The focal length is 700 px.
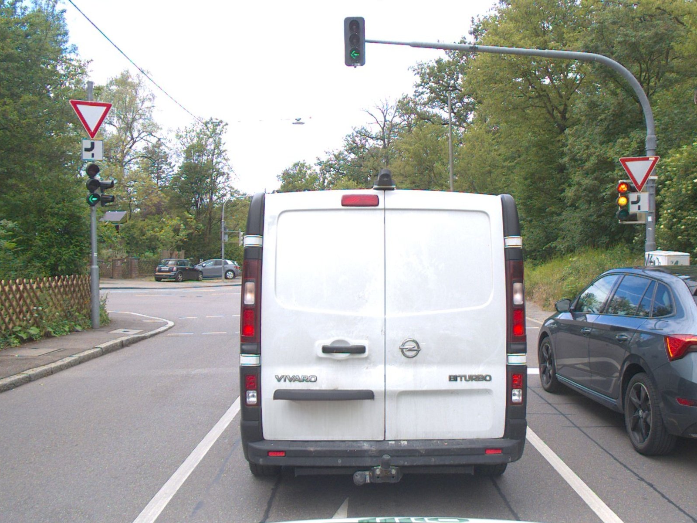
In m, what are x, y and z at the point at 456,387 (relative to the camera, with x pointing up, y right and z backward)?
(-0.73, 0.66, -4.26)

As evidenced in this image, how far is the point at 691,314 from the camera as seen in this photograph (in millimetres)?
5226

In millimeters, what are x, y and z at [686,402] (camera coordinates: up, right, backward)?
(-976, 2447, -5009)

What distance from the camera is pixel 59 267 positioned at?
15048 mm

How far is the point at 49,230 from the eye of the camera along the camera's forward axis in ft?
49.1

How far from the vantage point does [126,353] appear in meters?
12.2

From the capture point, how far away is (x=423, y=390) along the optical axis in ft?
14.0

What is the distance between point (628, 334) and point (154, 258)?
45.9 metres

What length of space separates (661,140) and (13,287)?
58.0ft

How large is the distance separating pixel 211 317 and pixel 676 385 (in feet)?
49.8

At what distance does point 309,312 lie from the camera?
426 centimetres

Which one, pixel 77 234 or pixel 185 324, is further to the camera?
pixel 185 324

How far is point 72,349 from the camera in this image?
1174cm

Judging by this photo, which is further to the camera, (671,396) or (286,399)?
(671,396)

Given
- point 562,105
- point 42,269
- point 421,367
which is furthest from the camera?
point 562,105

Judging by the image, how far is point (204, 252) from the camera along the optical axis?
219 feet

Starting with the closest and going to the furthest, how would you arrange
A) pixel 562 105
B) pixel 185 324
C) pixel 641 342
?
pixel 641 342 → pixel 185 324 → pixel 562 105

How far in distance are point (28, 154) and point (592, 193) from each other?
1703cm

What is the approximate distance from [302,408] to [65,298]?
10.9 m

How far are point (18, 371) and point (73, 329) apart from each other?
15.1 feet

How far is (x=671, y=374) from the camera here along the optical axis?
5.15 m

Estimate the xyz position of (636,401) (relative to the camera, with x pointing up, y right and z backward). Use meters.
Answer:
(-1.13, 2.43, -5.85)

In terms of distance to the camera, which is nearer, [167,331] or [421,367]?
[421,367]
